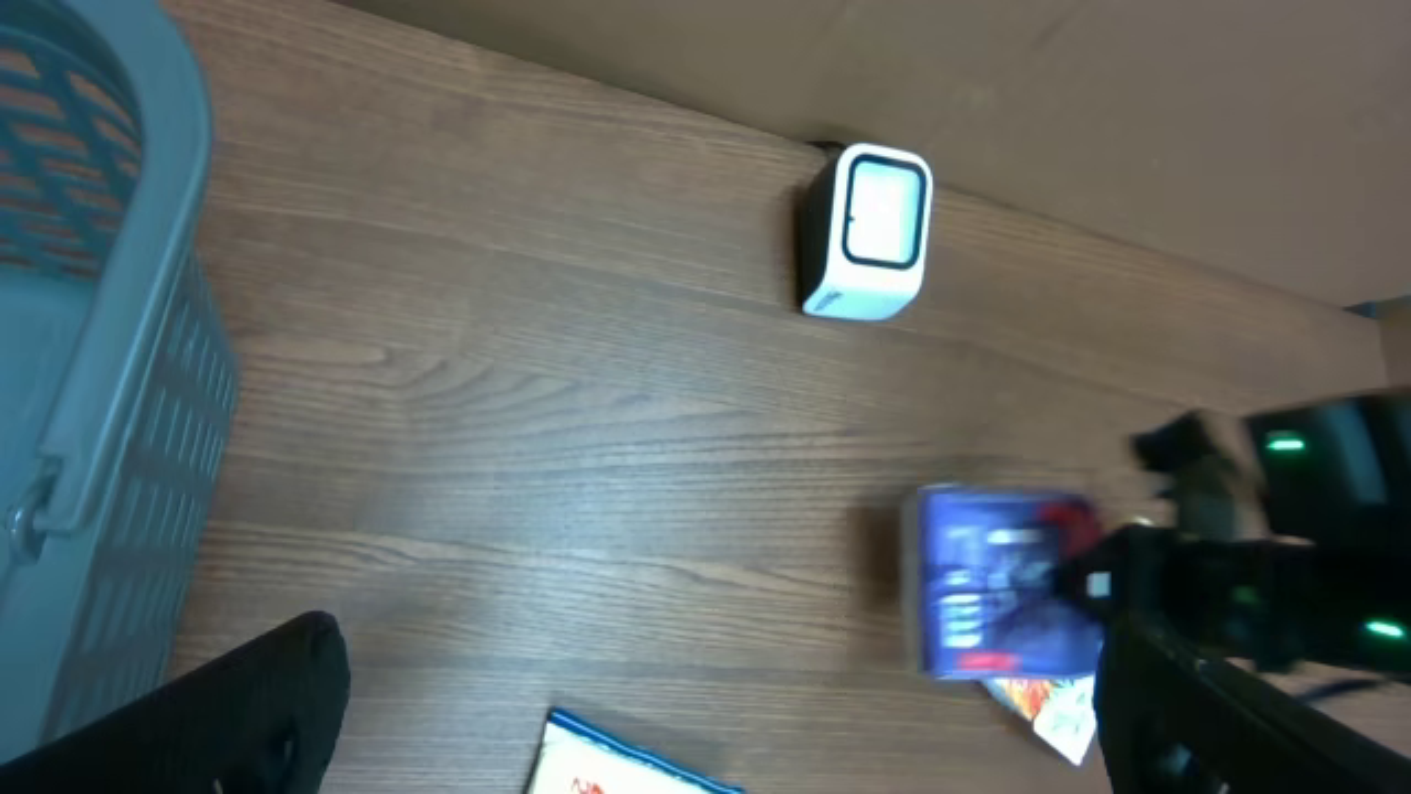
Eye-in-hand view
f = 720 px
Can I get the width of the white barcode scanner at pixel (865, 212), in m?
Roughly 0.105 metres
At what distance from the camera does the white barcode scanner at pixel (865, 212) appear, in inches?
Roughly 21.8 inches
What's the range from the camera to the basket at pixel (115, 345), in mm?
Roughly 201 millimetres
